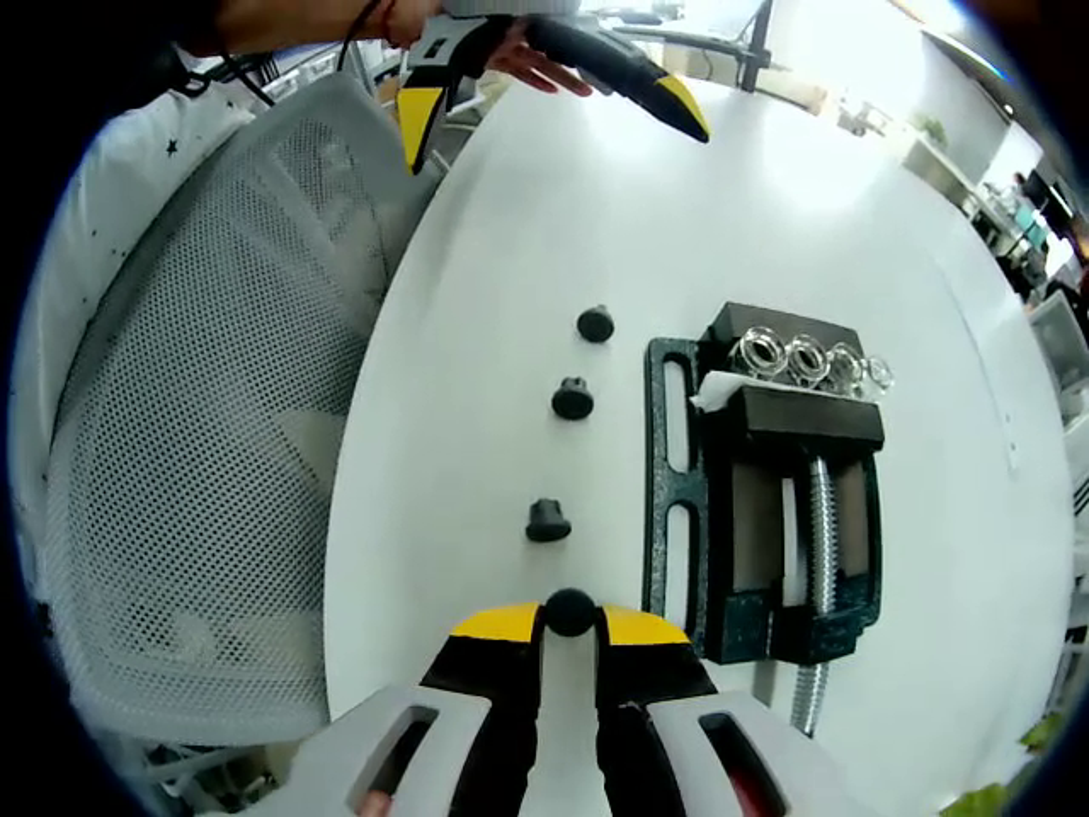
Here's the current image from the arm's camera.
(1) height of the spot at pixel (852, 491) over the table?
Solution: roughly 0.029 m
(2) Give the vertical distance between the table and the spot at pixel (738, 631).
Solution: roughly 0.024 m
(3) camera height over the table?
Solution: roughly 0.156 m
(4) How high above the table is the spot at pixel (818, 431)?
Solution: roughly 0.044 m
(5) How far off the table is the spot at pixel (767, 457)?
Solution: roughly 0.030 m
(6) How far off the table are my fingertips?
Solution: roughly 0.017 m
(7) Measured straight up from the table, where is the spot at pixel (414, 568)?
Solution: roughly 0.000 m
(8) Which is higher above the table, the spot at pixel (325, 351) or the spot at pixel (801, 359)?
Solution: the spot at pixel (801, 359)
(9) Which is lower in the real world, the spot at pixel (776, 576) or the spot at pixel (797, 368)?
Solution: the spot at pixel (776, 576)
